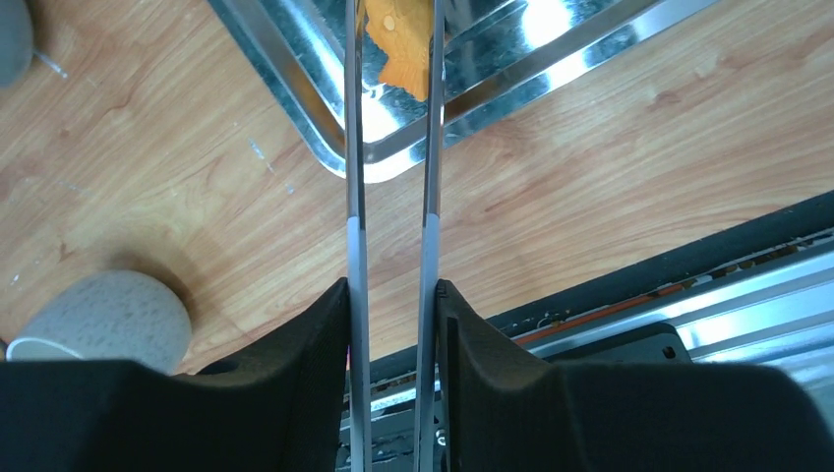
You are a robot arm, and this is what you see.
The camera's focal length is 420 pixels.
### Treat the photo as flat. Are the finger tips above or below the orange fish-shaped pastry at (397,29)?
below

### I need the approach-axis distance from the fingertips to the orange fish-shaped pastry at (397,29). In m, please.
0.063 meters

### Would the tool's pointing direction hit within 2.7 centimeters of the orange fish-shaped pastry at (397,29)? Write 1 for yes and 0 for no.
0

